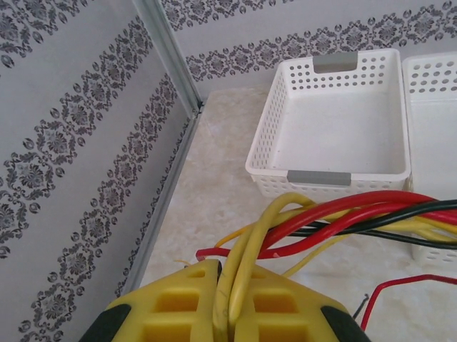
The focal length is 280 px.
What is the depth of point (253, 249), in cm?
7.3
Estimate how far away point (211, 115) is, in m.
0.668
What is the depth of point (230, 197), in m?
0.492
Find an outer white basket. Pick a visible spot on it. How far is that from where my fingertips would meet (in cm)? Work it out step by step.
Where the fingertips would meet: at (226, 275), depth: about 9.4 cm
Outer white basket: at (330, 142), depth: about 50.0 cm
Forward = object depth - fingertip depth = 50.0 - 9.4 = 40.6 cm
Right of the fingertips: about 19.0 cm
Down from the fingertips: about -9.0 cm
Total distance = sqrt(forward^2 + right^2 + down^2) = sqrt(40.6^2 + 19.0^2 + (-9.0)^2) = 45.7 cm
